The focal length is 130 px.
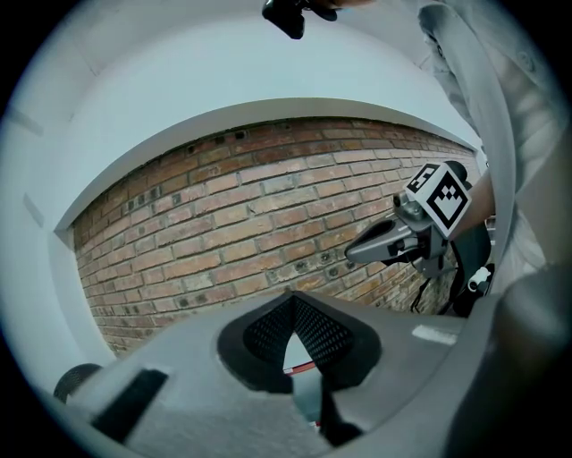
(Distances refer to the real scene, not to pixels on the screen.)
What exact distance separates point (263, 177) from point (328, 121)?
15.79 inches

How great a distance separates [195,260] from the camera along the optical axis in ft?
1.28

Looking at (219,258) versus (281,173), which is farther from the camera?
(281,173)

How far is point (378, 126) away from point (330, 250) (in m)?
0.71

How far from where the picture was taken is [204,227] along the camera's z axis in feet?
1.32

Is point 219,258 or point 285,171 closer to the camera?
point 219,258

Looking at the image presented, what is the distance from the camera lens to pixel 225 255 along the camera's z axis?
40.8 cm

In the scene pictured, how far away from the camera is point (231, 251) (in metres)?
0.41

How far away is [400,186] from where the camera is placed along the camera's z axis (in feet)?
1.77

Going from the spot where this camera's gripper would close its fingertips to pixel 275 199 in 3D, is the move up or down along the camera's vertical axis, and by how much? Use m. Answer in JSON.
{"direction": "up", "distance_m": 0.145}

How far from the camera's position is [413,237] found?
14.2cm

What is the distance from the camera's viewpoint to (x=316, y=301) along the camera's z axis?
0.09 metres

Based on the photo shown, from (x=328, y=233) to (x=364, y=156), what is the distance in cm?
38.6

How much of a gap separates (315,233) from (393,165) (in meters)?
0.55

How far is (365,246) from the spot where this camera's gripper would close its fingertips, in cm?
13.1

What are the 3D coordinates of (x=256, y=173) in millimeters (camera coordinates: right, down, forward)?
(-105, -186, 438)

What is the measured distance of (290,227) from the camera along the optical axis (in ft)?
1.47

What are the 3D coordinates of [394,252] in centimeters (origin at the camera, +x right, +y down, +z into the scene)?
(14.8, 3.5, 15.7)

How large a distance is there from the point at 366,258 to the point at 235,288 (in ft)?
1.31

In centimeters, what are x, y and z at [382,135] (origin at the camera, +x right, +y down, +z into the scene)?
(50.2, -48.5, 54.1)

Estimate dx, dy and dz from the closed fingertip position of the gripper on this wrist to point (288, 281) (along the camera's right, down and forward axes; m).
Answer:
(-0.006, 0.130, 0.329)

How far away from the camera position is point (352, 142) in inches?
19.86

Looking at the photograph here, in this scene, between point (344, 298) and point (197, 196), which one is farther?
point (344, 298)

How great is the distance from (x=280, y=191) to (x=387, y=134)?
694 millimetres

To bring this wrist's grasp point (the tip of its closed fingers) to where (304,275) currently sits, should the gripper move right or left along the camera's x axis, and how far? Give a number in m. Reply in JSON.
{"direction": "right", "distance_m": 0.049}
